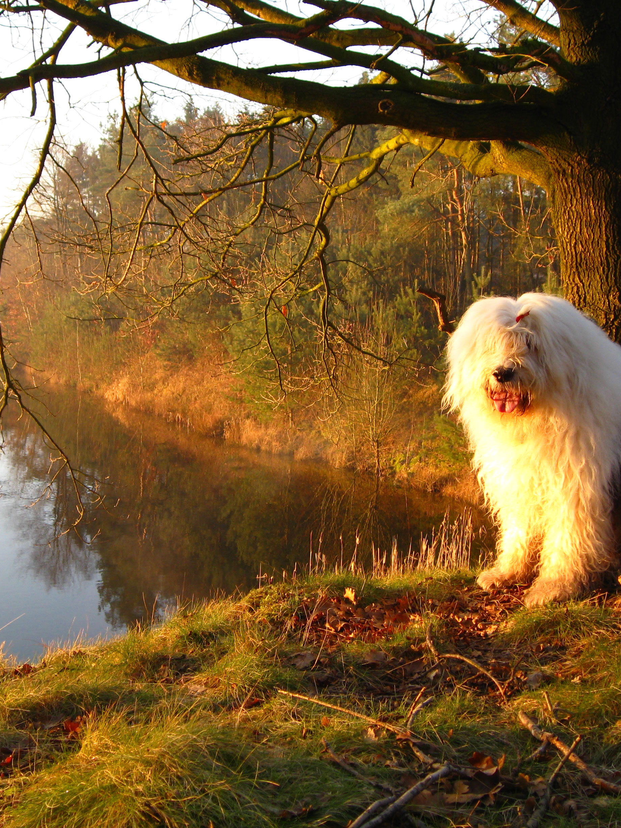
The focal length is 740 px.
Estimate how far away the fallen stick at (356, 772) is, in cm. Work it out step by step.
Edges: (321, 741), (396, 794)
Actual size ≈ 29.9 cm
Size in the image = √((396 − 321)² + (794 − 741)²) = 92 px
Depth = focal length × actual size / size in the image = 740 × 29.9 / 92 = 240.5 cm
